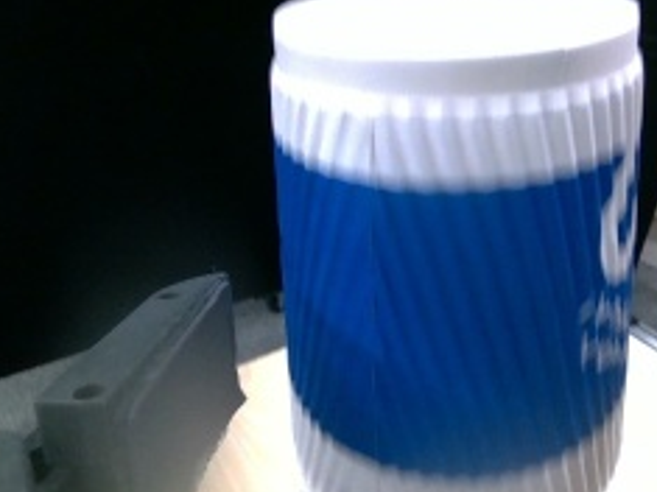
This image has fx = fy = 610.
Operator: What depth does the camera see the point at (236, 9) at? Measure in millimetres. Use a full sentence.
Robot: Seen from the camera, the point at (236, 9) lies at a depth of 1223 mm.
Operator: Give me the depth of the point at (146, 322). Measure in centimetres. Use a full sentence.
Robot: The point at (146, 322) is at a depth of 8.4 cm.
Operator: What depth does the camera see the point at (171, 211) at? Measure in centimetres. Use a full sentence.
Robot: The distance between the lens and the point at (171, 211) is 137.8 cm.
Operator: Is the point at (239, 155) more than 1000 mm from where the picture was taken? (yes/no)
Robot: Yes
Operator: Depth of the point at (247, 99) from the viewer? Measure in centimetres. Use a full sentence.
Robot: The z-distance from the camera to the point at (247, 99) is 131.2 cm.
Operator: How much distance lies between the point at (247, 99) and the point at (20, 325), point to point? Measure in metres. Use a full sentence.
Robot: The straight-line distance between the point at (247, 99) and the point at (20, 325) is 0.692 m.
